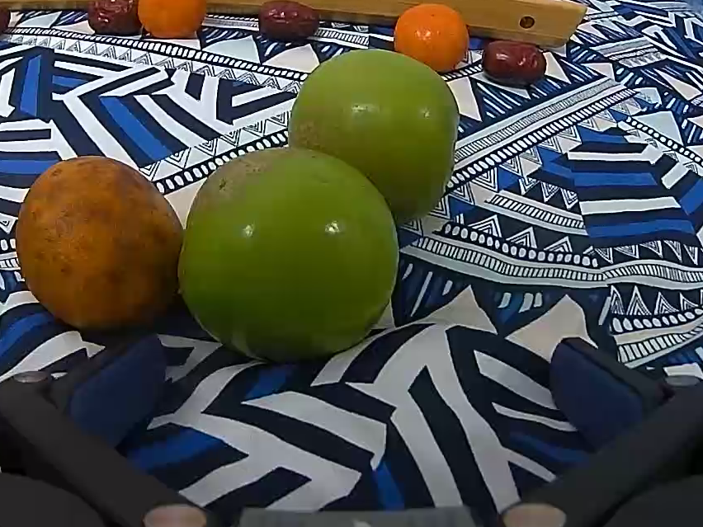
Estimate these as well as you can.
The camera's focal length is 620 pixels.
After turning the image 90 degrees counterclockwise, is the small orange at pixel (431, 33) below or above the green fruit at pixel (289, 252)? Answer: Above
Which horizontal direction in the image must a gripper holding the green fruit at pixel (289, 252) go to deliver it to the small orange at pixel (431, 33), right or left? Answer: Right
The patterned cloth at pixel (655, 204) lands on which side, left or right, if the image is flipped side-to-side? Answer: Left
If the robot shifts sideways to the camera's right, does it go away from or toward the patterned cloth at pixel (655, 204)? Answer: Toward
